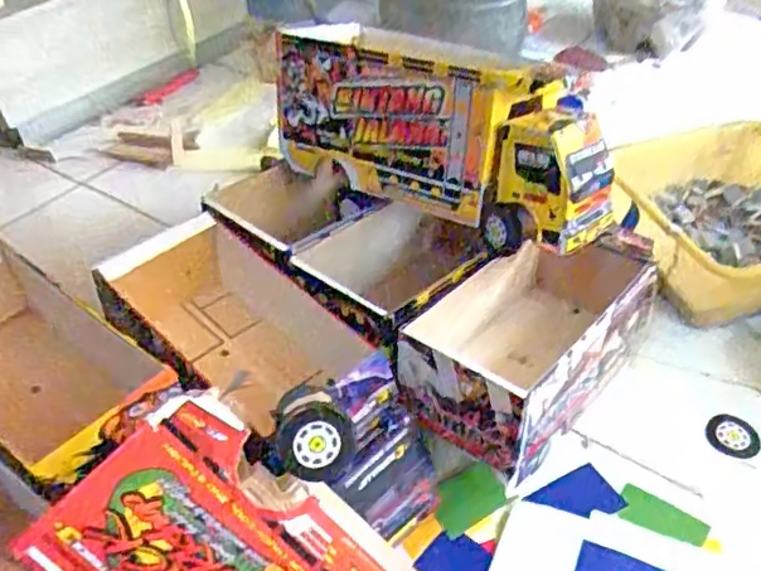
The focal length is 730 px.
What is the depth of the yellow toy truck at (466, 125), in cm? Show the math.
Edge pixels: (276, 106), (614, 178)
True span ≈ 33.1 cm
Apparent span = √((614 − 276)² + (178 − 106)²) = 346 px
Distance from the camera = focal length × true span ÷ apparent span = 730 × 33.1 ÷ 346 = 69.8 cm
